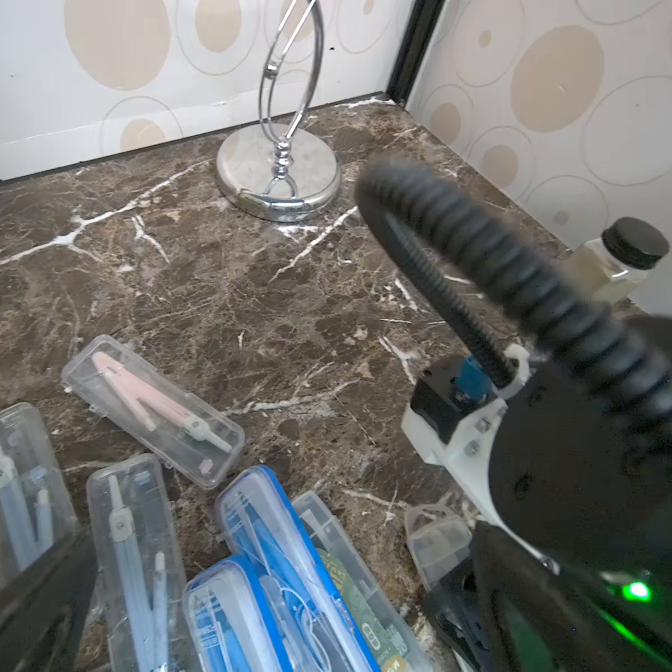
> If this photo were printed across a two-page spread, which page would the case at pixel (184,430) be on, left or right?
Left
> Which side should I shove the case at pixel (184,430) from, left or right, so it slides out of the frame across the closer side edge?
Right
